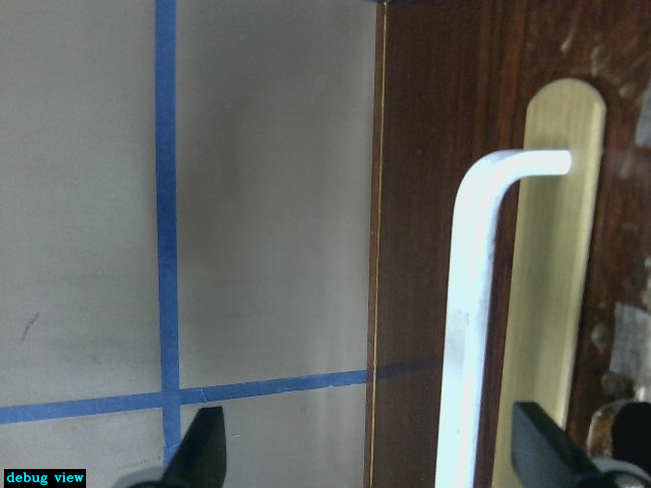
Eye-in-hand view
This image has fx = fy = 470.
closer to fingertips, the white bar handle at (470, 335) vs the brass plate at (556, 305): the white bar handle
